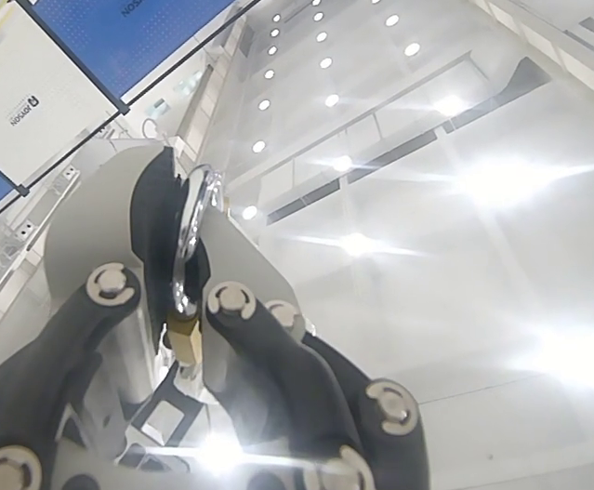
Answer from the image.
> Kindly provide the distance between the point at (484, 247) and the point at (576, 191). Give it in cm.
Around 119.2 centimetres.
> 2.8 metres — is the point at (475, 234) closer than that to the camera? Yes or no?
No.
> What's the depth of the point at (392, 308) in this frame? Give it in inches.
Its depth is about 245.2 inches.
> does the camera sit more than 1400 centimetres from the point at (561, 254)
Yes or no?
No.
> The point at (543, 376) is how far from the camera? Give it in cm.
Approximately 520.7 centimetres.
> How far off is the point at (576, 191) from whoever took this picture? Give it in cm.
Roughly 587.3 centimetres.
